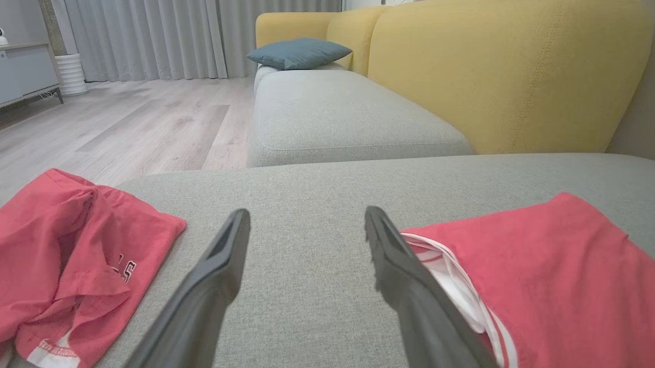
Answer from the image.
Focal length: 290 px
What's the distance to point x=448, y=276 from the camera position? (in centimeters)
About 23.6 cm.
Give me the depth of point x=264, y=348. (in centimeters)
About 21.1 cm.
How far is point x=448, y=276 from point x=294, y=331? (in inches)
About 5.1 in.
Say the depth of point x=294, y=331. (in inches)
About 8.8 in.
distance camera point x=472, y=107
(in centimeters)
About 80.8 cm.
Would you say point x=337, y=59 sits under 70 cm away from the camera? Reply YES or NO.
NO.
